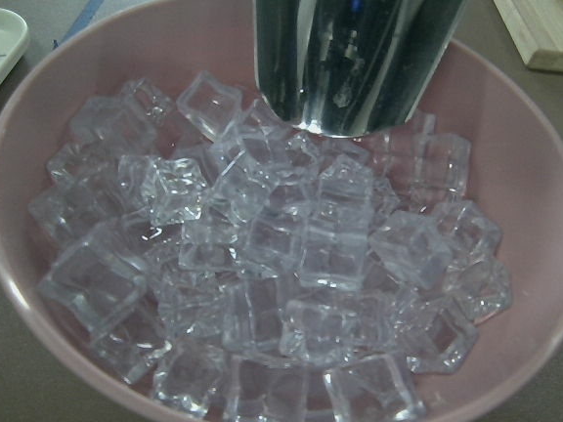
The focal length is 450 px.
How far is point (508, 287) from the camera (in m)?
0.174
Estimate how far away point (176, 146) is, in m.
0.209
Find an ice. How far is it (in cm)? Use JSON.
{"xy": [370, 390], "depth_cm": 14.6}
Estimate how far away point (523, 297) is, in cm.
16.6
